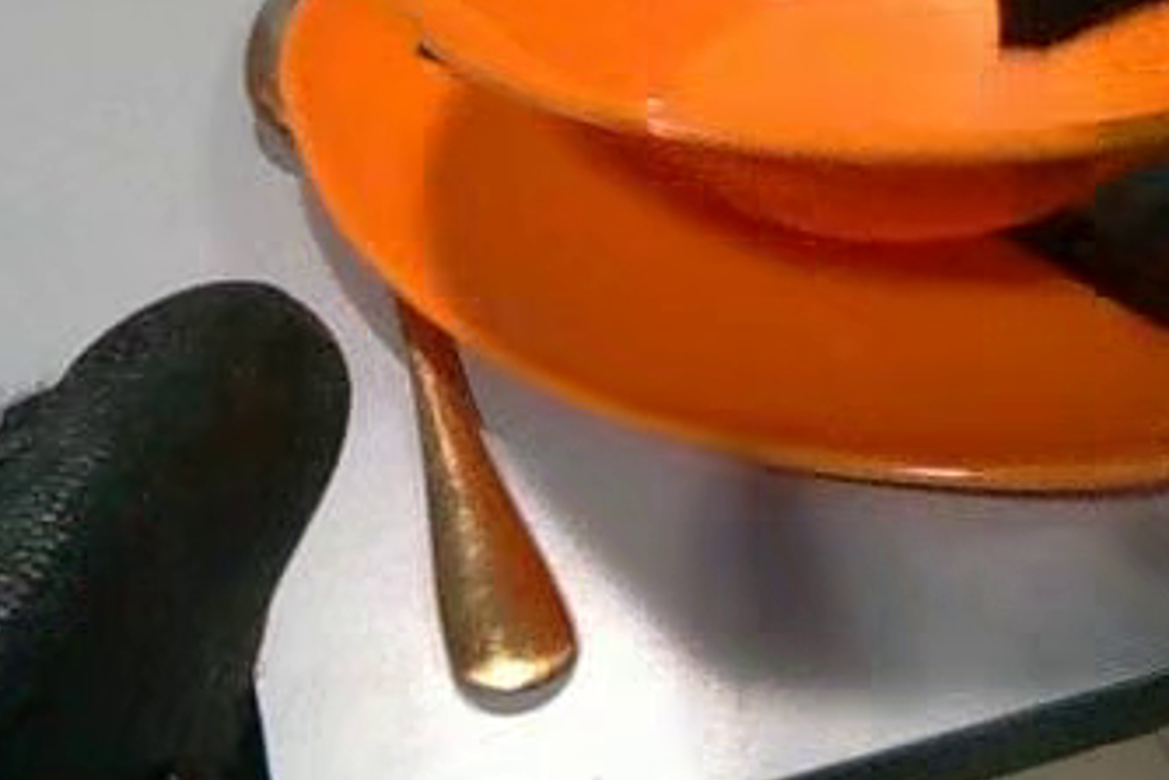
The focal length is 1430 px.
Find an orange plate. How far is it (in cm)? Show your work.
Pixel: (684, 281)
Endpoints: (284, 100), (1152, 482)
Size in pixels = √((1152 − 284)² + (482 − 100)²) = 948 px
Physical size ≈ 16.2 cm
Depth = focal length × physical size / size in pixels = 1430 × 16.2 / 948 = 24.4 cm
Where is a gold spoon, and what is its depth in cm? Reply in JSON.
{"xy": [456, 491], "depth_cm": 22.4}
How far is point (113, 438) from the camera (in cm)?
7.4
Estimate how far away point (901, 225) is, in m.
0.228
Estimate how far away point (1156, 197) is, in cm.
20.6
